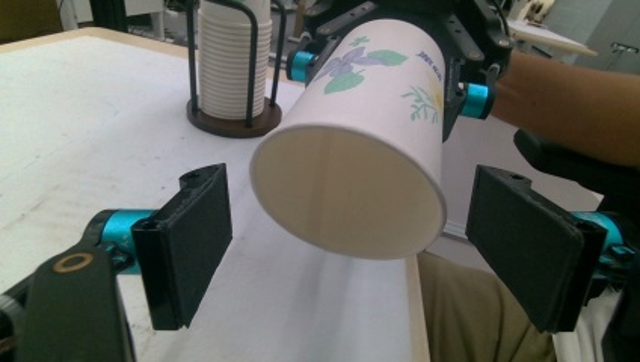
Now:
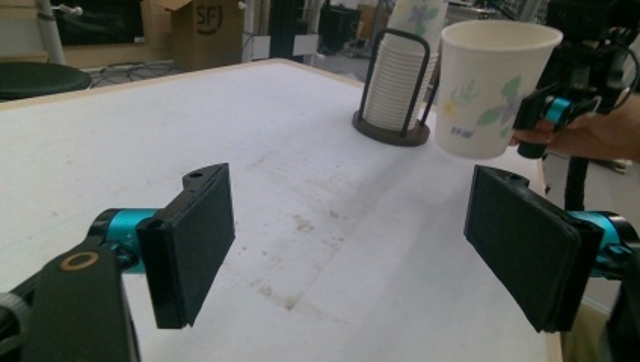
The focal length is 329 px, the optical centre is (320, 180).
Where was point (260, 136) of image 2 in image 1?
[41, 162]
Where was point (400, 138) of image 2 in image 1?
[246, 128]
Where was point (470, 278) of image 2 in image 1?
[332, 312]
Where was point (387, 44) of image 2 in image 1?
[204, 14]
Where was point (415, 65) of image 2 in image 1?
[244, 39]
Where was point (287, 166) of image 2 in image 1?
[84, 206]
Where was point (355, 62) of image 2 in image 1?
hidden
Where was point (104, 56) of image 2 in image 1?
out of view
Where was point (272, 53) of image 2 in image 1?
[95, 15]
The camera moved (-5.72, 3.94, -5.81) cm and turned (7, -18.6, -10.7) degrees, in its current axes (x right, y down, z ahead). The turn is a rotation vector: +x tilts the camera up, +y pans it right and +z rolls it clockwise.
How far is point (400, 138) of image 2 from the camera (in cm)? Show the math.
In image 1: (246, 128)
Lens distortion: small
With the camera's turn undone = (246, 128) rotated by (-7, 18.6, 10.7) degrees = (361, 167)
Parallax in x = 361 - 400 = -39 px
Pixels from centre = 361 - 320 = 41 px
Depth = (focal length * move right - pixels from centre * move ahead) / parallax = (329 * (-5.72) - 41 * (-5.81)) / (-39) = (-1881.88 - (-238.21)) / (-39) = -1643.67 / (-39) = 42.1 cm
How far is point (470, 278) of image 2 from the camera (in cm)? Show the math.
In image 1: (332, 312)
Lens distortion: small
With the camera's turn undone = (332, 312) rotated by (-7, 18.6, 10.7) degrees = (415, 381)
Parallax in y = 381 - 278 = 103 px
Pixels from centre = 381 - 180 = 201 px
Depth = (focal length * move down - pixels from centre * move ahead) / parallax = (329 * 3.94 - 201 * (-5.81)) / 103 = (1296.26 - (-1167.81)) / 103 = 2464.07 / 103 = 23.9 cm
